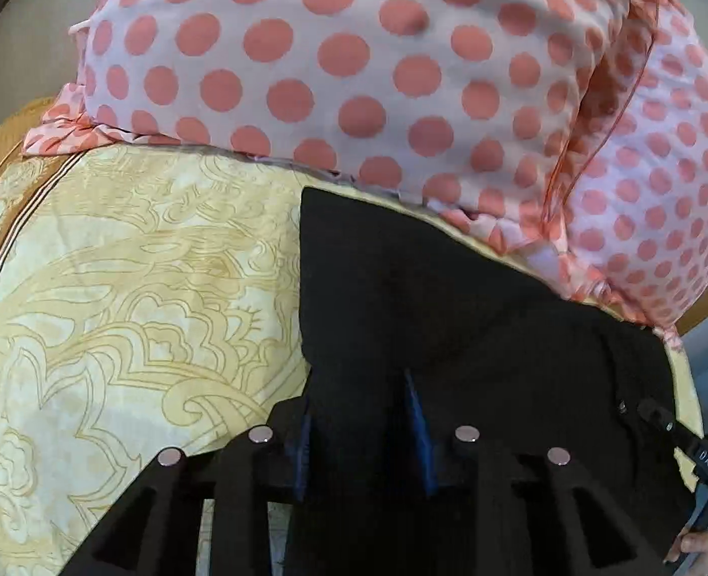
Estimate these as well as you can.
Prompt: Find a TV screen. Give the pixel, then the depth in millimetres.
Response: No TV screen visible

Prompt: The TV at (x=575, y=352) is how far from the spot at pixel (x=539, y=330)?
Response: Not found

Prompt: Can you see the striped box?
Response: No

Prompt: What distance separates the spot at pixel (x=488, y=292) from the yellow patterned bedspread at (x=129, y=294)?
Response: 170 mm

